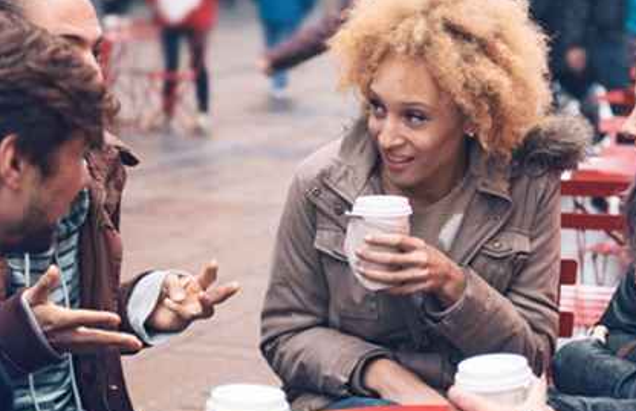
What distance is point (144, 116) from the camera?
595 inches

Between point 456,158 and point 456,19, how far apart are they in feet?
1.11

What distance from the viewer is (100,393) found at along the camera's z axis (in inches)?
137

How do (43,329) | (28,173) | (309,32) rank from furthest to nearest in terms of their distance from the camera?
(309,32) > (43,329) > (28,173)

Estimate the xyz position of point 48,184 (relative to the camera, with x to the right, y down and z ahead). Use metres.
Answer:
(-0.37, -0.03, 2.27)

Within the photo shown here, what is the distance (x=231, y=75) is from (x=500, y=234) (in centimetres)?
1710

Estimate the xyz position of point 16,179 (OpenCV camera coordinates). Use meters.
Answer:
(-0.40, -0.04, 2.23)

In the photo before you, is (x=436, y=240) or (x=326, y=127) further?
(x=326, y=127)

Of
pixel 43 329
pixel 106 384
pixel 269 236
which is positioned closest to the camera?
pixel 43 329

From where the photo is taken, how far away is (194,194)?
10678 millimetres

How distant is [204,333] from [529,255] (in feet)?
10.6

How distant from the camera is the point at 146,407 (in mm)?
5814

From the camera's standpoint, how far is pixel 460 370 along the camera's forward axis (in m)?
2.76

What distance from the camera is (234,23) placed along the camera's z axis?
3390cm

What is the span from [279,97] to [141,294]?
46.3 ft

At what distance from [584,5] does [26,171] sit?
779cm

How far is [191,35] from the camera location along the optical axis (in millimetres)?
14723

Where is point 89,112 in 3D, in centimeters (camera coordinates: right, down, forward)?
(-31, -13, 229)

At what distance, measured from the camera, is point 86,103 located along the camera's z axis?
2.28 meters

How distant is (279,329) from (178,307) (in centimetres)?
52

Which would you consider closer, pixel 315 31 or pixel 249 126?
pixel 315 31

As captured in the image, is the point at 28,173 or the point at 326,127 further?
the point at 326,127

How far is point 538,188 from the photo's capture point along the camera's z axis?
378 cm
